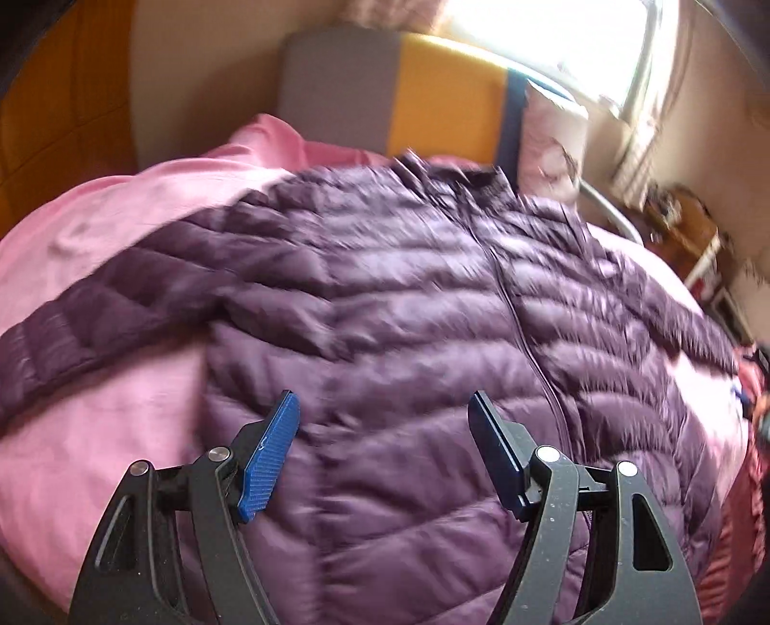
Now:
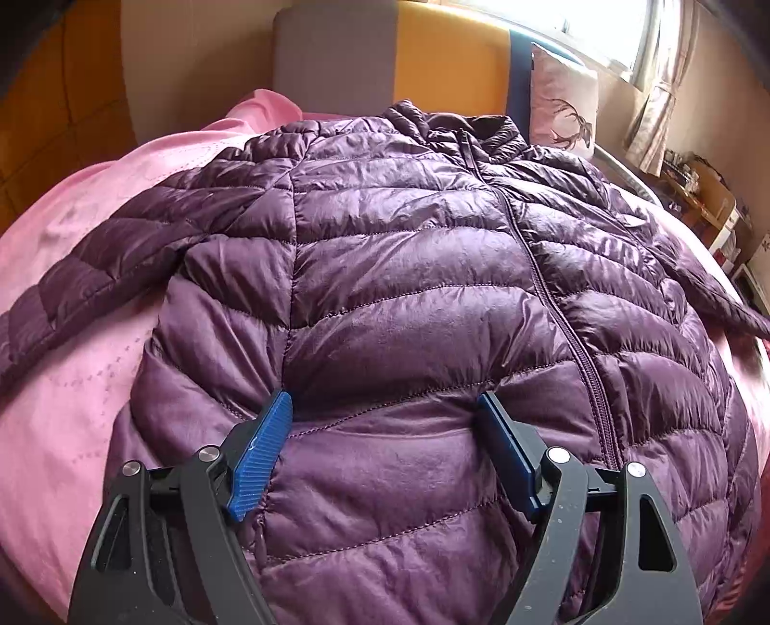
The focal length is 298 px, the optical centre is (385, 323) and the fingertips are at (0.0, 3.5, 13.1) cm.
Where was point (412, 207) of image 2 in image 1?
[421, 270]
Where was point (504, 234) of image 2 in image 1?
[493, 295]
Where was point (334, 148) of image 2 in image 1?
[350, 203]
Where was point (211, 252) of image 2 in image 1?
[255, 301]
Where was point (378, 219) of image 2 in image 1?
[395, 280]
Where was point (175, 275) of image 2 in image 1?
[218, 318]
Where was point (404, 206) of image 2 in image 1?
[414, 269]
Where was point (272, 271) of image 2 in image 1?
[311, 321]
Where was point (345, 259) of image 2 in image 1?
[370, 314]
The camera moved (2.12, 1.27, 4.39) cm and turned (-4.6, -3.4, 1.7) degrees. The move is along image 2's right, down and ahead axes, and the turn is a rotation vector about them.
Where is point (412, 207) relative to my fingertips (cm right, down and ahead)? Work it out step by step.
In image 1: (421, 270)
Lens distortion: too large to triangulate
Depth ~ 17.1 cm
Right of the camera ~ 1.6 cm
Down from the camera ~ -7.0 cm
From the fingertips = (right, down, depth) - fingertips = (1.6, -7.0, 17.1) - (0.0, 3.5, 13.1) = (1.6, -10.5, 4.0) cm
Would the fingertips close on that exact spot? no
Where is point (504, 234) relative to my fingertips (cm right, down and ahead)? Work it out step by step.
In image 1: (493, 295)
Lens distortion: too large to triangulate
Depth ~ 17.0 cm
Right of the camera ~ 7.4 cm
Down from the camera ~ -5.5 cm
From the fingertips = (right, down, depth) - fingertips = (7.4, -5.5, 17.0) - (0.0, 3.5, 13.1) = (7.4, -9.0, 3.9) cm
Would the fingertips close on that exact spot? no
